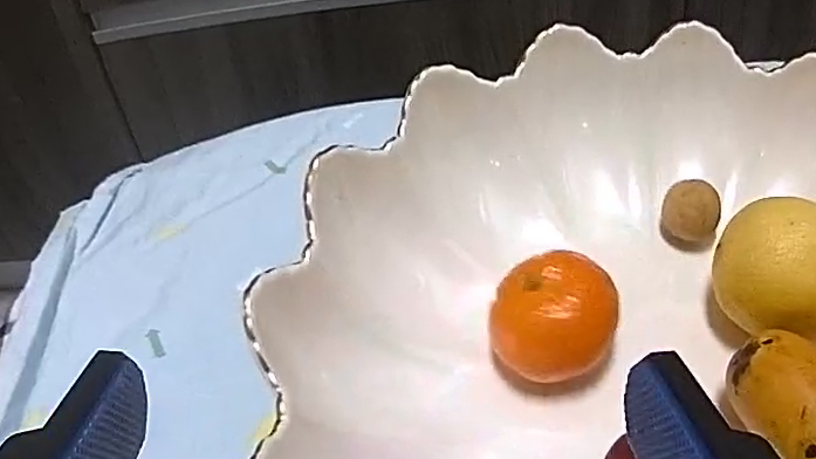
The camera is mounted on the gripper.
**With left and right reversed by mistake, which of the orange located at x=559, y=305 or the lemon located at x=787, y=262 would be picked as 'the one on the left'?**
the lemon

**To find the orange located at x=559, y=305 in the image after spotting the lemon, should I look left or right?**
left

